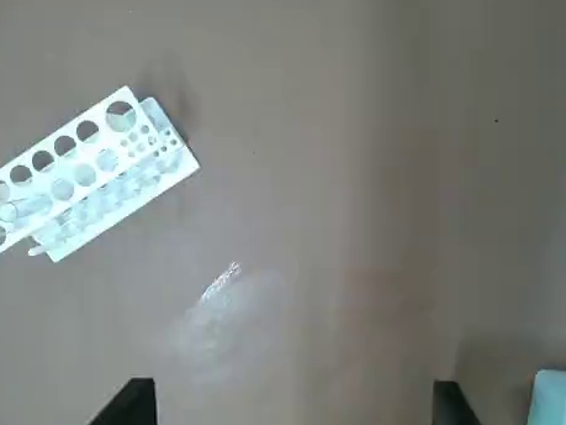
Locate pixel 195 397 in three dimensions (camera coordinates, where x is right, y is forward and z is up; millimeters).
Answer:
(-115, 632, -244)

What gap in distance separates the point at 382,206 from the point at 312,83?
17.2cm

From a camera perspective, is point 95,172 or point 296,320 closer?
point 95,172

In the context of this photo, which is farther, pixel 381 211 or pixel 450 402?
pixel 381 211

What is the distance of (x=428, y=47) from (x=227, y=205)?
0.308m

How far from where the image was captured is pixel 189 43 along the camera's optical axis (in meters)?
0.579

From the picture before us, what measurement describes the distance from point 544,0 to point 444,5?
12.0 centimetres

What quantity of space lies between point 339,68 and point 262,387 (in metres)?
0.416

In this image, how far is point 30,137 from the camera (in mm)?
601

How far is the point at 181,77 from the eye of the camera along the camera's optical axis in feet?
1.916

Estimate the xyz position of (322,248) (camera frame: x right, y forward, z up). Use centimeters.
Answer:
(5.0, 60.1, -4.6)

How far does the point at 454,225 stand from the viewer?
588 millimetres

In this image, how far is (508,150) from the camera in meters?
0.574

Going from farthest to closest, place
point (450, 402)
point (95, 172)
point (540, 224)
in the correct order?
1. point (540, 224)
2. point (95, 172)
3. point (450, 402)

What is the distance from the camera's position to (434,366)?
0.612 m

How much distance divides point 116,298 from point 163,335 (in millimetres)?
75

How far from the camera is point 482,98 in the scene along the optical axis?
1.865 feet

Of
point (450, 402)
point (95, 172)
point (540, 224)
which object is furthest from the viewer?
point (540, 224)

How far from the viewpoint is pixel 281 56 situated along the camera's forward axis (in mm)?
575

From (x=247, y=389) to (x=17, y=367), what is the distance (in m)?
0.298

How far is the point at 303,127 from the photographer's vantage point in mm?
584

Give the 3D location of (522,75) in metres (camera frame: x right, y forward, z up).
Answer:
(0.290, 0.563, 0.166)
